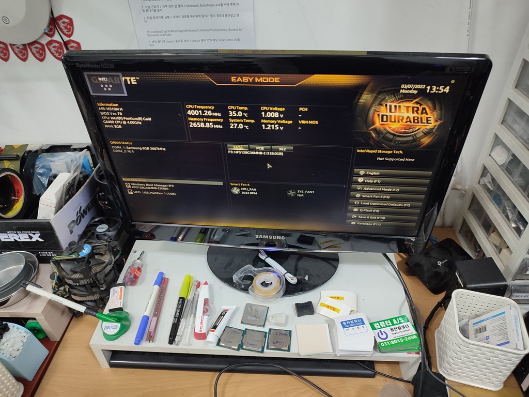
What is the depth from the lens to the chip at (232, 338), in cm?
59.7
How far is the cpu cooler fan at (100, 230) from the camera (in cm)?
86.3
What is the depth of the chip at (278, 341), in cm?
59.2
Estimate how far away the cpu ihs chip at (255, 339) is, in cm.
59.7
